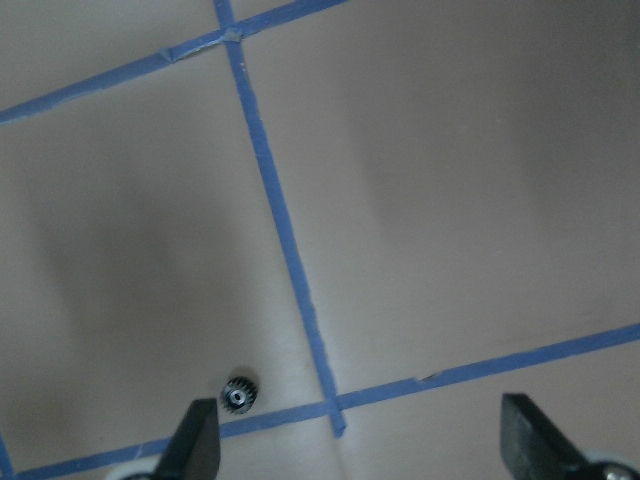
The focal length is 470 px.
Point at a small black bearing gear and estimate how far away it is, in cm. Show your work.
Position in the image: (241, 390)
Edge pixels: (231, 411), (247, 378)
Span in the image = √((247 − 231)² + (411 − 378)²) = 37 px
Actual span ≈ 2.5 cm
Depth = focal length × actual span / span in the image = 470 × 2.5 / 37 = 31.8 cm
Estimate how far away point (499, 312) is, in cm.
28.3
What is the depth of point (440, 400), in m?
0.292
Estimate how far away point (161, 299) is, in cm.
30.6
